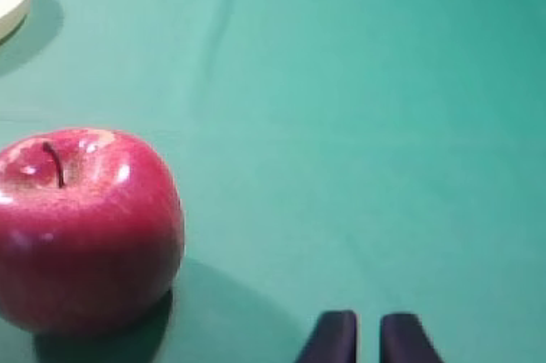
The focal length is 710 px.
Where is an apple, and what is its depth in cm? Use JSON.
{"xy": [74, 228], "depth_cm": 24.1}
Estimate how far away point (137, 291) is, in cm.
26.1
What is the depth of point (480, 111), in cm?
42.2
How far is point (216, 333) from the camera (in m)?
0.287
